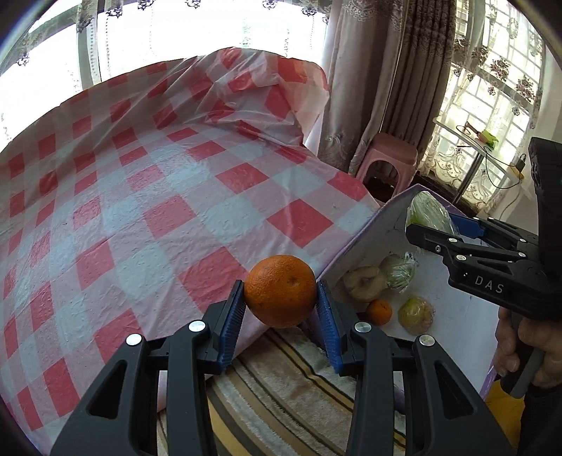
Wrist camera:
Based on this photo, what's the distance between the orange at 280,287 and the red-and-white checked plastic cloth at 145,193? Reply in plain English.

That's roughly 25.7 centimeters.

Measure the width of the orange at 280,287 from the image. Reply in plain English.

Around 3.8 centimeters across.

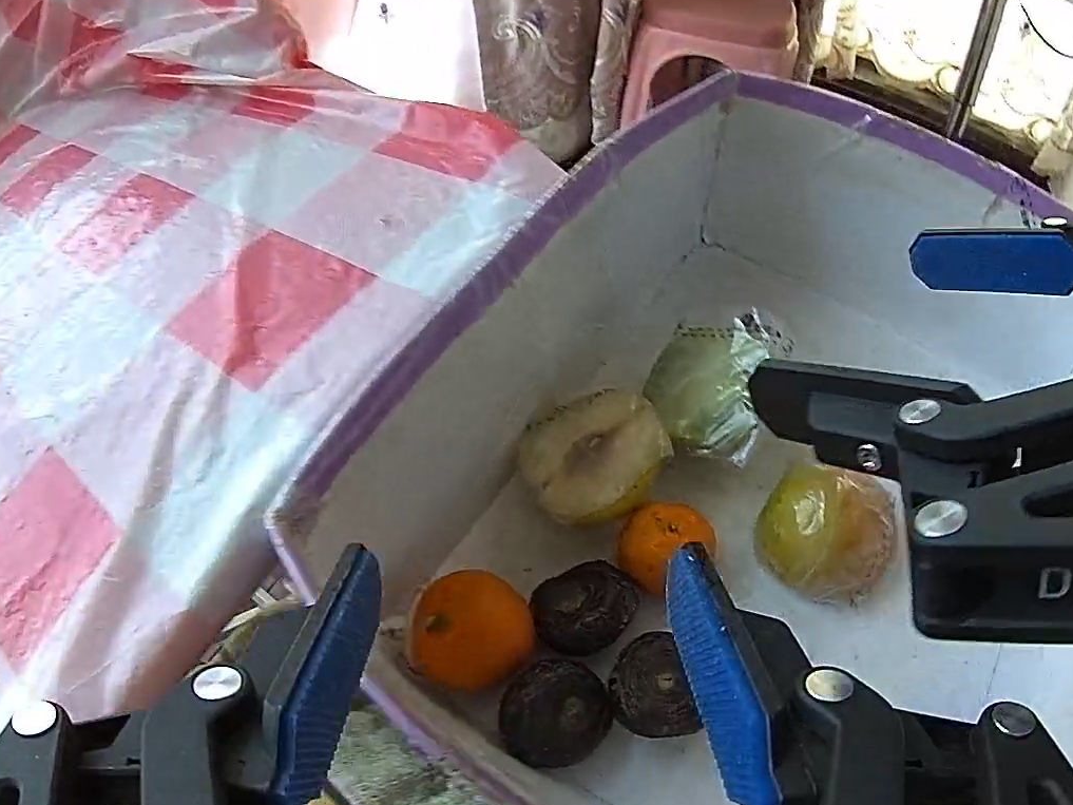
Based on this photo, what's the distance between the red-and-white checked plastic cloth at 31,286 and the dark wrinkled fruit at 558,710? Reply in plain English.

That's roughly 27.3 centimeters.

